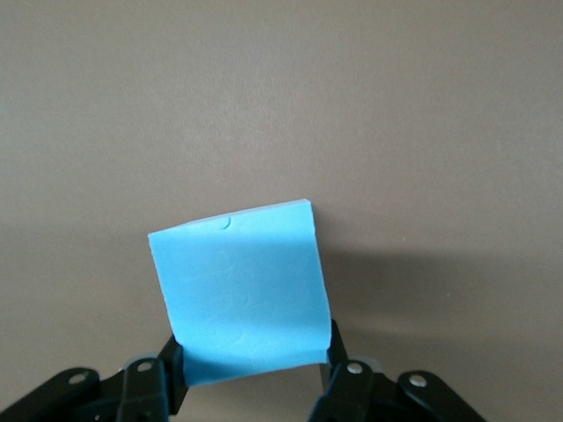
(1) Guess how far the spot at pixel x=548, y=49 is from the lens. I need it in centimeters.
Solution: Looks like 16.9 cm.
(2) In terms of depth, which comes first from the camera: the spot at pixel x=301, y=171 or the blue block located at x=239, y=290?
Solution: It's the blue block located at x=239, y=290.
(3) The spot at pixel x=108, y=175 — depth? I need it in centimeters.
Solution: Its depth is about 18.2 cm.
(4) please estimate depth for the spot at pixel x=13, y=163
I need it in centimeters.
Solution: The depth is 18.4 cm.
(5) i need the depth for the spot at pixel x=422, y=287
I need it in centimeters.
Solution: That's 17.8 cm.
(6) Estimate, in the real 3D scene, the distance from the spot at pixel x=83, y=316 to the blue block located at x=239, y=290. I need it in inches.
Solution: 4.6 in
